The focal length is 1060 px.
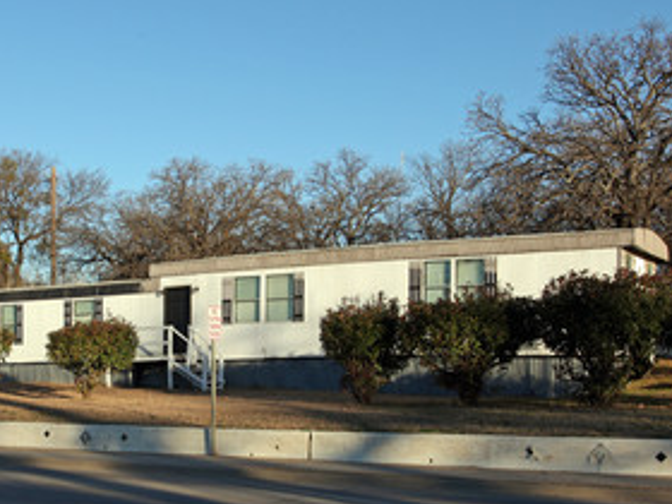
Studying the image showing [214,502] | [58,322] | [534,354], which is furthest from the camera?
[58,322]

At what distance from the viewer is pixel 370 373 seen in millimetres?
24115

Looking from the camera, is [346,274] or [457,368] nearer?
[457,368]

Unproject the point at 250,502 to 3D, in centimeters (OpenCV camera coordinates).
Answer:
(-105, 310, 1299)

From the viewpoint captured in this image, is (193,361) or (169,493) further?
(193,361)

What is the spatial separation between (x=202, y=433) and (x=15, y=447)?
461cm

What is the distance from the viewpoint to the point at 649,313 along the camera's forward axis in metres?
21.7

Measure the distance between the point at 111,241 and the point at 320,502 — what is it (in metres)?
49.3

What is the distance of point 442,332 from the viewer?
23.1 m

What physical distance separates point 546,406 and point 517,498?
9.09 meters

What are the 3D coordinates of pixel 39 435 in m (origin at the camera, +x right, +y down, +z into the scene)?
(-5.96, 3.72, 20.69)

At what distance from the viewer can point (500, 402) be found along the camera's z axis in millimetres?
24609

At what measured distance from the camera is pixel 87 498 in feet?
43.1

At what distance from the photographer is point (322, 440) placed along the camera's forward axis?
17.8m

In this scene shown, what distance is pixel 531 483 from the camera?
14394mm

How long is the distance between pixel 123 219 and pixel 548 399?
38.3 m

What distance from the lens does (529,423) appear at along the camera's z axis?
19.3 metres

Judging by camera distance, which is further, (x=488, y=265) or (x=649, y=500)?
(x=488, y=265)

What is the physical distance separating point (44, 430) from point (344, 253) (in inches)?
487

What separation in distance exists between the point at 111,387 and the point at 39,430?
12.5m

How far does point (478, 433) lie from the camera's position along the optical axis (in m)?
17.8

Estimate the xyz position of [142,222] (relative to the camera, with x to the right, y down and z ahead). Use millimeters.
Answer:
(-10602, -1662, 57596)

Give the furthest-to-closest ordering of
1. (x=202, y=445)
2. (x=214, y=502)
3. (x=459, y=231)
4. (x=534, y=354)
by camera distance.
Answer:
(x=459, y=231) > (x=534, y=354) > (x=202, y=445) > (x=214, y=502)
